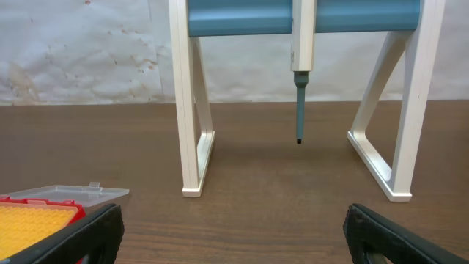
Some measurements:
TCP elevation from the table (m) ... 0.174
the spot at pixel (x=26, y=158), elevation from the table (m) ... 0.000
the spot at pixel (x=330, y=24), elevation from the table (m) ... 0.215
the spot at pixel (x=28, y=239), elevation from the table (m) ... 0.058
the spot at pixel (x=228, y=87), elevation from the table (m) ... 0.040
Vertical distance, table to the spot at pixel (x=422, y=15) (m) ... 0.222
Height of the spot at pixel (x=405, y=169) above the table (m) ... 0.048
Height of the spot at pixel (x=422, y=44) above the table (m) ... 0.194
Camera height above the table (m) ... 0.251
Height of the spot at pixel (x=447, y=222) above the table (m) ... 0.000
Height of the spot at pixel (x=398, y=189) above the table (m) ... 0.018
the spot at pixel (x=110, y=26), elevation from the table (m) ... 0.192
